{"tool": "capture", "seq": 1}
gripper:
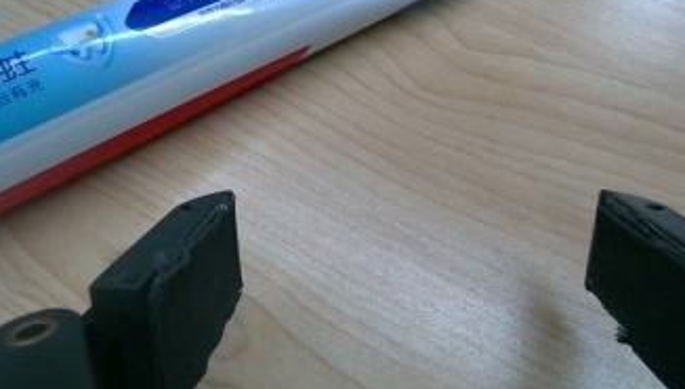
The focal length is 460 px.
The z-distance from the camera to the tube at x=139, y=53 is 12 cm.
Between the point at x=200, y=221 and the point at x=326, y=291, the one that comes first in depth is the point at x=200, y=221.
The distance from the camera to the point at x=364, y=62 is 16 cm.
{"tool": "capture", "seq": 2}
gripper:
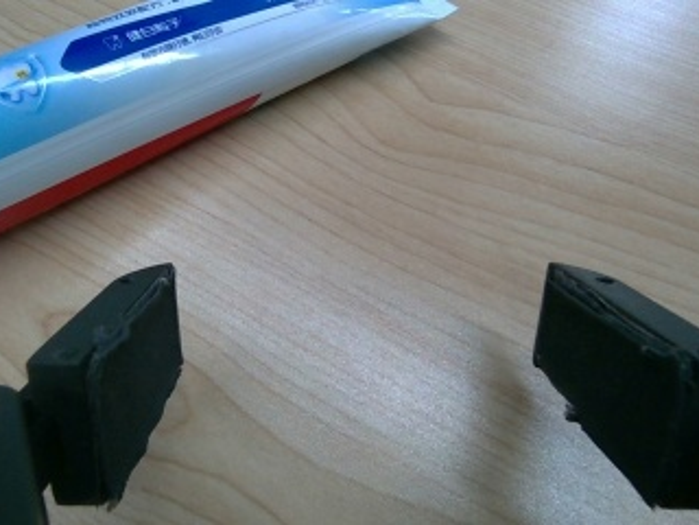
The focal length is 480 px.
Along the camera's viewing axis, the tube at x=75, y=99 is 11 cm out.
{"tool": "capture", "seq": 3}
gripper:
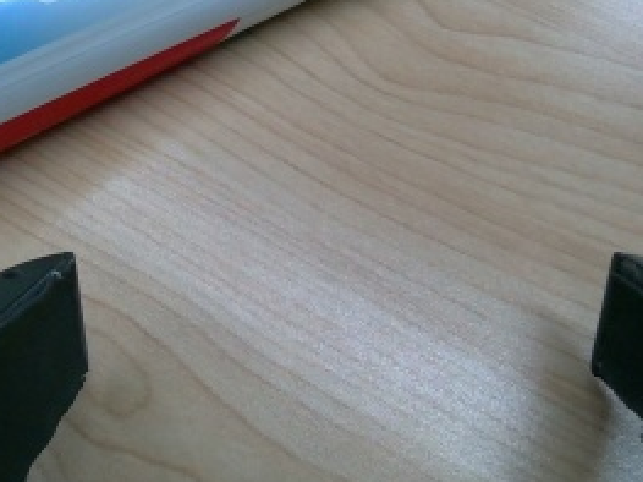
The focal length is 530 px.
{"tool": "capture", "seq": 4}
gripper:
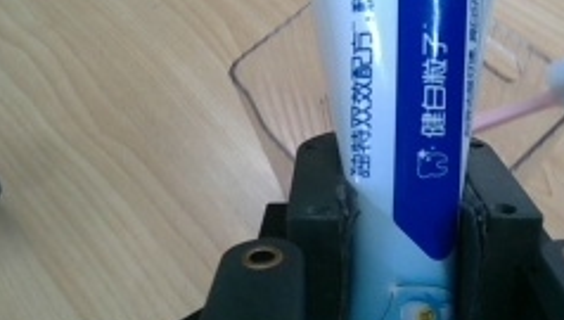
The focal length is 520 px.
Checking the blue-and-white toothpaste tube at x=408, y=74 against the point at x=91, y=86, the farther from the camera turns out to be the point at x=91, y=86.
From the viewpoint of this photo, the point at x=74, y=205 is 32 cm away.
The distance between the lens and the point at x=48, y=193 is 33 cm.
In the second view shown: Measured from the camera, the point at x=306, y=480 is 10 cm away.
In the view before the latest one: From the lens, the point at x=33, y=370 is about 7 cm away.
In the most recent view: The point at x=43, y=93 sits 37 cm from the camera.
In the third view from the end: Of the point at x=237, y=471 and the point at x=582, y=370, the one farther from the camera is the point at x=237, y=471.
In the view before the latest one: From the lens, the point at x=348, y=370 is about 10 cm away.
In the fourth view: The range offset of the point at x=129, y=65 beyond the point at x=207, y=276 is 9 cm.
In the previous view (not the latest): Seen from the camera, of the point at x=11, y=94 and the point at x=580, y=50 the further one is the point at x=580, y=50.
